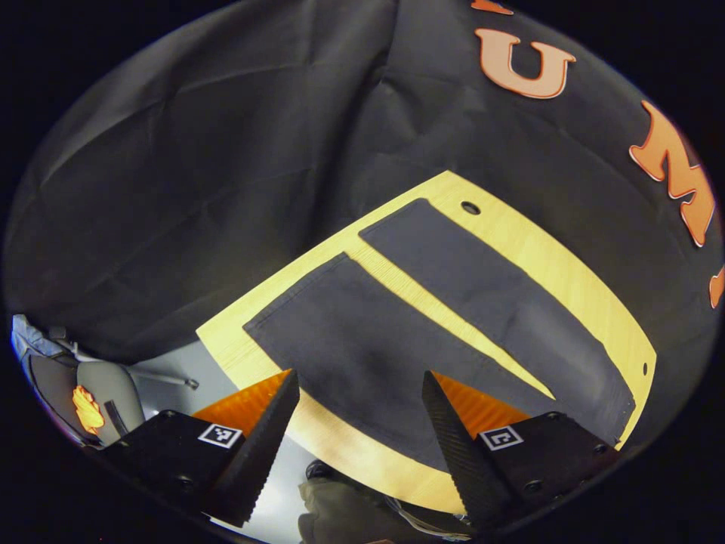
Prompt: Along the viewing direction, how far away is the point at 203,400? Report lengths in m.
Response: Around 0.741 m.

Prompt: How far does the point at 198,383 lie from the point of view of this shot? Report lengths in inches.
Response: Around 30.9 in.

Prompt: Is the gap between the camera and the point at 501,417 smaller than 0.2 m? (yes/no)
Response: Yes.

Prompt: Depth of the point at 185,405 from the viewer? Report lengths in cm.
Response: Around 69.5 cm.

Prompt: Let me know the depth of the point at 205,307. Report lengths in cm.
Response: Around 79.2 cm.

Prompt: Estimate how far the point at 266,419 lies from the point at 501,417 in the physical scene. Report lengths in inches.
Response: Around 4.1 in.

